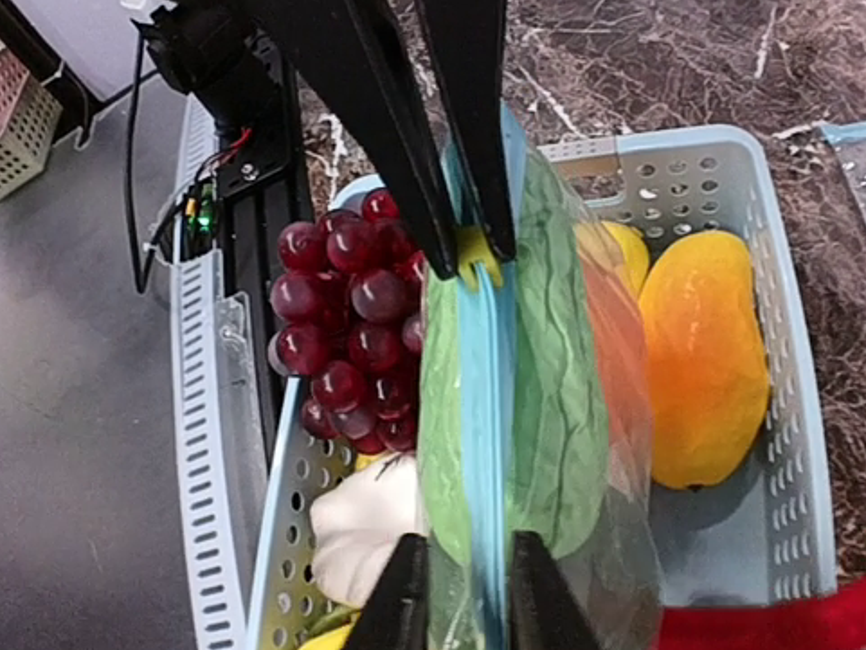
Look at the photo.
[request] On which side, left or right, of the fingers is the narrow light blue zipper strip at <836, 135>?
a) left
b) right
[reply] b)
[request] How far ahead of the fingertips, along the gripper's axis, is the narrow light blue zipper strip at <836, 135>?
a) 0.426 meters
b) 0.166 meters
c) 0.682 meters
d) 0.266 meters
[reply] d)
